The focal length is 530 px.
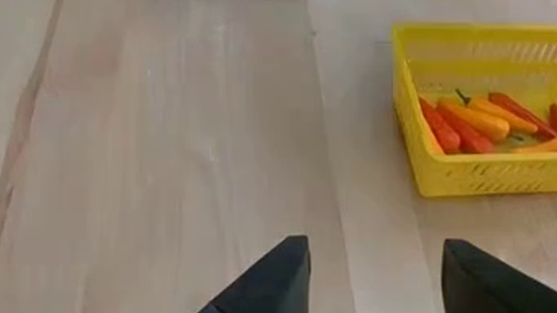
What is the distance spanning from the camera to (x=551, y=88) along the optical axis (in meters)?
0.38

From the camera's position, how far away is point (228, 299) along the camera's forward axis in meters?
0.08

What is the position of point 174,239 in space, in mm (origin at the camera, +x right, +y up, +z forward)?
(-57, -46, 299)

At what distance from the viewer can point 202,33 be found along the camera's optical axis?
40.2cm

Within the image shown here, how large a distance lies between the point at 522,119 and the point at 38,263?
1.017 ft

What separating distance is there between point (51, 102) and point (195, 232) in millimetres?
135

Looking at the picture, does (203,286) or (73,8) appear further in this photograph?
(73,8)

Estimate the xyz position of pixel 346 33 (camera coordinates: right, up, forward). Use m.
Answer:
(0.055, 0.097, 0.415)

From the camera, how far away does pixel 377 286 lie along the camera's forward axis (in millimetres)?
287

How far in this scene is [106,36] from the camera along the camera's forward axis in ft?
1.29

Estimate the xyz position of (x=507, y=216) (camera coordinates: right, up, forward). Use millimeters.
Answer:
(145, -38, 319)

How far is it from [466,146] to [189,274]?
195 mm

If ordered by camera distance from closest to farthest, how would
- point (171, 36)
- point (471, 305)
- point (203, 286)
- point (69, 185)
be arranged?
point (471, 305) < point (203, 286) < point (69, 185) < point (171, 36)

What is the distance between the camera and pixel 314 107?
36.4 cm

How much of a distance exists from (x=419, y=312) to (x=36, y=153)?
242 millimetres

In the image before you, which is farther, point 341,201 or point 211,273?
point 341,201

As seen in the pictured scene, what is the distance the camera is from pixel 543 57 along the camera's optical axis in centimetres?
35.9

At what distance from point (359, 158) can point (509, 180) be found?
93 millimetres

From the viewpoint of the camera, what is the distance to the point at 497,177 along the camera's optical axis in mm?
297

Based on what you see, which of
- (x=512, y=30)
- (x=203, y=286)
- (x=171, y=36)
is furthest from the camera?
(x=171, y=36)

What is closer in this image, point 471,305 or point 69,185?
point 471,305

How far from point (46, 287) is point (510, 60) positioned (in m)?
0.32

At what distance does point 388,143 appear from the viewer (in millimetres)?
349
